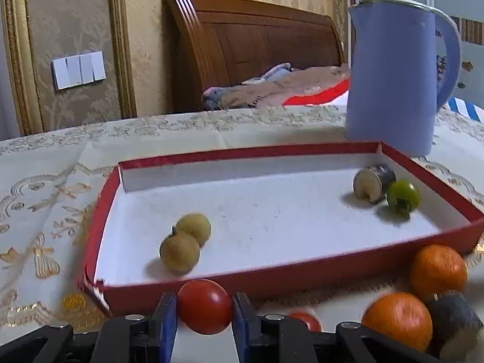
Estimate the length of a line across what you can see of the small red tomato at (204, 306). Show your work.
Actual span: about 2.3 cm
Edge pixels: (204, 279), (204, 334)
Span in the image = 334 - 279 = 55 px
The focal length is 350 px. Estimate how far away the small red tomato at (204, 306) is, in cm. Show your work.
Depth = focal length * actual span / span in the image = 350 * 2.3 / 55 = 14.6 cm
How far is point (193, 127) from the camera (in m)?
0.569
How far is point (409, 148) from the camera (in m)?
0.435
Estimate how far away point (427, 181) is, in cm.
30.8
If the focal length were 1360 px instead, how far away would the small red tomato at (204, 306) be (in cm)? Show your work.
Depth = focal length * actual span / span in the image = 1360 * 2.3 / 55 = 56.9 cm
